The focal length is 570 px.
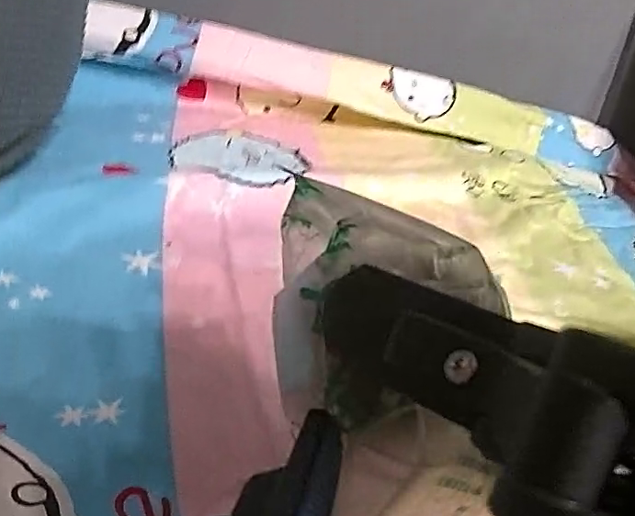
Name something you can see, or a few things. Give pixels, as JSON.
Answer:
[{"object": "clear leaf-printed packet", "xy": [401, 494]}]

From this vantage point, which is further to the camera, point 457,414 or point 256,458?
point 256,458

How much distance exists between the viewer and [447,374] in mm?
78

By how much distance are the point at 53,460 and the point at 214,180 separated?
0.695 ft

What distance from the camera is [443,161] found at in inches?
18.89

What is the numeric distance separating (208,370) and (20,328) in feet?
0.317

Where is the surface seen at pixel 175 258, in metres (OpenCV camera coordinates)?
(-0.080, 0.000, 0.309)

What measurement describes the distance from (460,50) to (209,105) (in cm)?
25.2

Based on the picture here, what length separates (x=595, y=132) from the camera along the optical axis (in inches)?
23.42

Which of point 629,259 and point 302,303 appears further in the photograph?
point 629,259

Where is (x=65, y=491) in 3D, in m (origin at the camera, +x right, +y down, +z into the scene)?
(-0.102, 0.087, 0.191)

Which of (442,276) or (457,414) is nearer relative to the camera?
(457,414)

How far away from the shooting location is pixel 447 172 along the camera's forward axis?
0.457m

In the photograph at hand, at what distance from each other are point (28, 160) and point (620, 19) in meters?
0.626

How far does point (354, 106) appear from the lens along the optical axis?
1.630ft

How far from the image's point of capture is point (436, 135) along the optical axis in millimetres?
536

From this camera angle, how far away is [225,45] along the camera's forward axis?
458 mm

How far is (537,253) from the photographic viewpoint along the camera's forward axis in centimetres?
40.9
